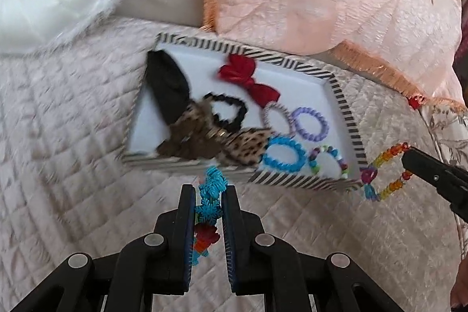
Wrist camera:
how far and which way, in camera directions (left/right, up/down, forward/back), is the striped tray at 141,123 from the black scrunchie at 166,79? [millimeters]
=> Left by 32 millimeters, down by 55 millimeters, forward by 6 millimeters.
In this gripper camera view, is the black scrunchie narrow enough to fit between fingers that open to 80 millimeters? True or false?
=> True.
